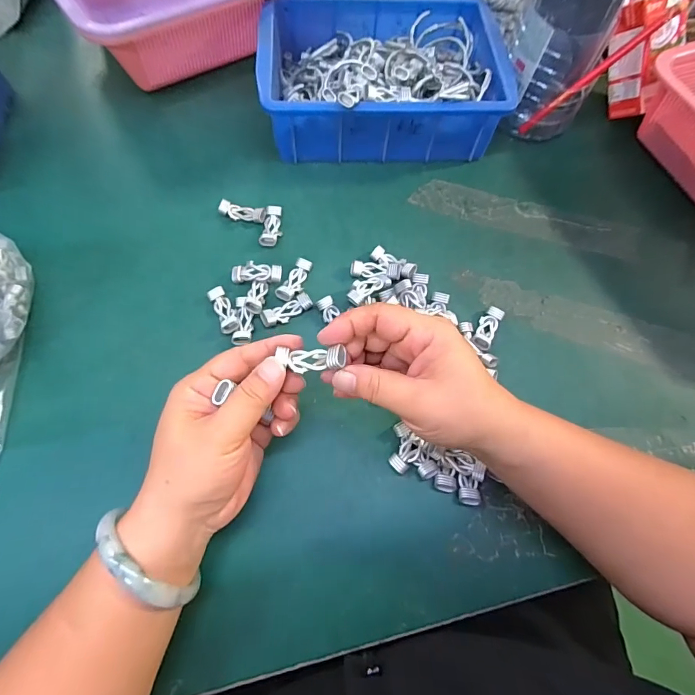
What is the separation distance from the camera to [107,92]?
0.444m

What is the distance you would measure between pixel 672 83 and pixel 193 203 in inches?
18.91

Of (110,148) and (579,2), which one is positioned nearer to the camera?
(579,2)

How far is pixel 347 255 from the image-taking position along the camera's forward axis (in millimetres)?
373

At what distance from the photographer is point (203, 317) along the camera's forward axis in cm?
34.5

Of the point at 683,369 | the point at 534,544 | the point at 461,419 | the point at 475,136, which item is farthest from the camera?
the point at 475,136

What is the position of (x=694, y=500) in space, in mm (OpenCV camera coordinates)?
(205, 90, 237)

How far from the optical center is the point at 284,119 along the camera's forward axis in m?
0.361

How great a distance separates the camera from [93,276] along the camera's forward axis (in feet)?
1.167

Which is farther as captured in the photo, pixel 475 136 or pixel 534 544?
pixel 475 136

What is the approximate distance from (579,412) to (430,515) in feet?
0.495

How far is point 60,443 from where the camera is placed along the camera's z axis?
30.7 centimetres

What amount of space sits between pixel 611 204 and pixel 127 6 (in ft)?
2.020

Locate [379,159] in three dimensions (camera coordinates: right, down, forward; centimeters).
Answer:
(3.4, -20.0, 41.1)

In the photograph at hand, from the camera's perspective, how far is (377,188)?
1.328 feet

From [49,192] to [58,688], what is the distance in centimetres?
40.0

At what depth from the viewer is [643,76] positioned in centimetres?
40.1

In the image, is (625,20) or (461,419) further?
(625,20)

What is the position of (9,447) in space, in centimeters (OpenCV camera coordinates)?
(-25.0, 7.3, 30.1)

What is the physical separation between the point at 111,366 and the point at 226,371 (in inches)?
5.66

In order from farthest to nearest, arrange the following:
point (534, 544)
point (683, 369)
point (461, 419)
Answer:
1. point (683, 369)
2. point (534, 544)
3. point (461, 419)

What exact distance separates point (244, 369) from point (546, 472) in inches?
7.46

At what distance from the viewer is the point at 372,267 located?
364 mm
